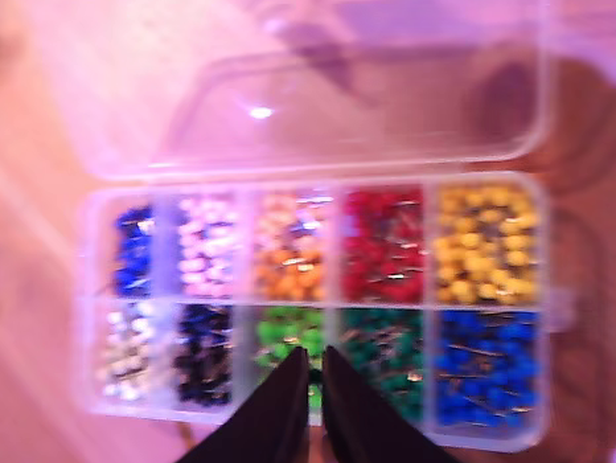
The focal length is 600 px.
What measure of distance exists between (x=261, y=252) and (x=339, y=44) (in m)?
0.063

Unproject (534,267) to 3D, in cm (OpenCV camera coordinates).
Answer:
(5.4, 0.9, 14.3)

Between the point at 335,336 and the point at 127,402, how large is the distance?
0.066 m

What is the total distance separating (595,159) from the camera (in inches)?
5.83

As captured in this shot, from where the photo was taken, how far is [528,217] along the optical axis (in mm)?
145

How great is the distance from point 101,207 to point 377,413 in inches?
5.01

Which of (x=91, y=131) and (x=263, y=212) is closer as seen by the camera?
(x=263, y=212)

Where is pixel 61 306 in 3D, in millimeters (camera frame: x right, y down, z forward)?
(-81, 25, 196)

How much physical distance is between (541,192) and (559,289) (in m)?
0.025

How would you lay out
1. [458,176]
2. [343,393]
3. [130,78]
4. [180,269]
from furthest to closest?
[130,78] → [180,269] → [458,176] → [343,393]

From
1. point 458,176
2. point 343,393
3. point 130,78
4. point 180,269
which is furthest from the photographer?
point 130,78

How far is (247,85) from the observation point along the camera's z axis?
180mm

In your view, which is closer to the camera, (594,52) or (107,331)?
(594,52)

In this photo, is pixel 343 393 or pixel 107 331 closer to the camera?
pixel 343 393

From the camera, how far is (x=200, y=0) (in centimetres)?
18.7

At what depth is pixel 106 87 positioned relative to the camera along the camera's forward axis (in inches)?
7.72

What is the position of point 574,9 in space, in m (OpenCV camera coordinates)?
(0.067, -0.055, 0.152)

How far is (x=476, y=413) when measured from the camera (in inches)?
5.73

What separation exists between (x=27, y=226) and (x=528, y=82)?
163 mm

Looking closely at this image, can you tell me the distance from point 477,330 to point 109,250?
0.113 metres

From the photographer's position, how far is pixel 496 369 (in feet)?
0.475

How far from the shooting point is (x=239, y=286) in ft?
0.531

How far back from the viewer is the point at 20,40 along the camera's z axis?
0.209 m
